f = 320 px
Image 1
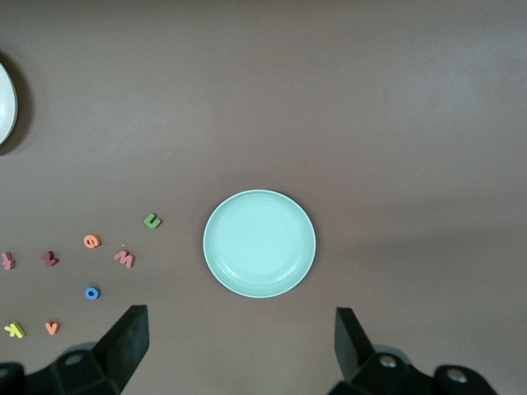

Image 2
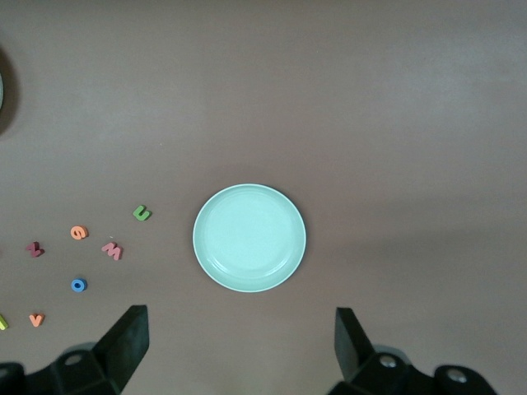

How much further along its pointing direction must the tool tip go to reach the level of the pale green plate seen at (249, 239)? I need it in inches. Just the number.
16
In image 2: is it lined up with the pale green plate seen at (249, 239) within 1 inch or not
no
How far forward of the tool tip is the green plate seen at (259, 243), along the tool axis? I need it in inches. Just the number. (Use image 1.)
16
